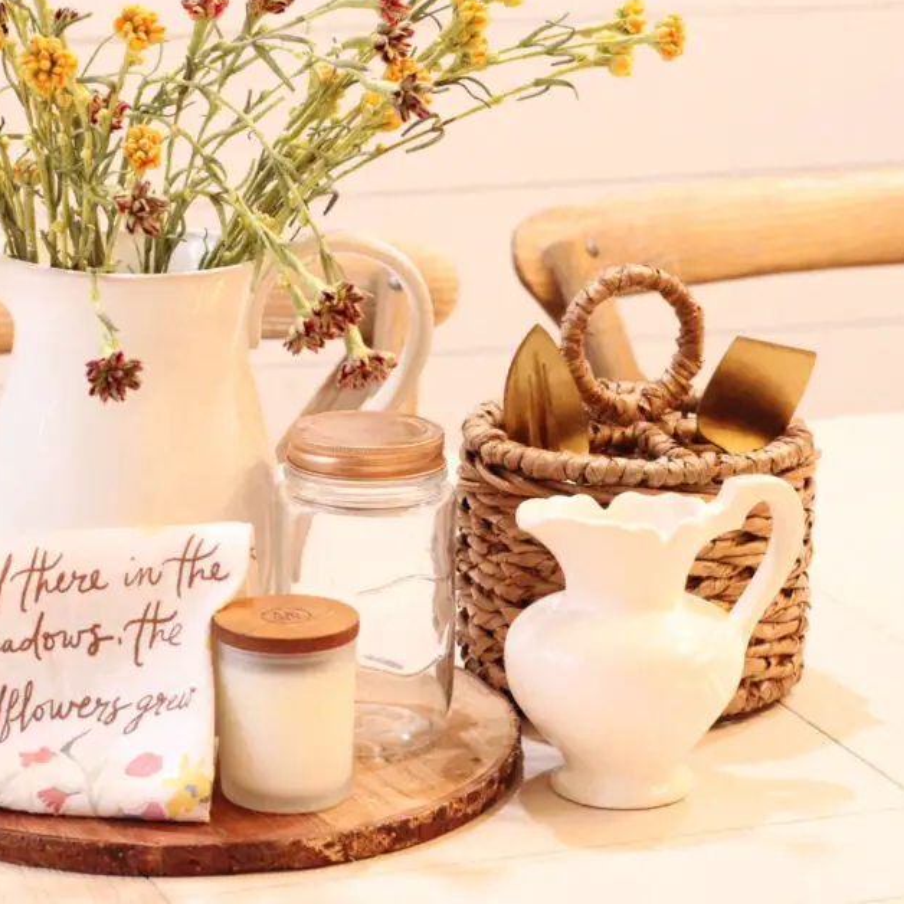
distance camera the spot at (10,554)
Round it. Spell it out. five feet
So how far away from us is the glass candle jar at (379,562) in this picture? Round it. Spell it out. five feet
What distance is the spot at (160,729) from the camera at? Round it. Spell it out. five feet
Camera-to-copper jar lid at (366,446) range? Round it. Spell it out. five feet
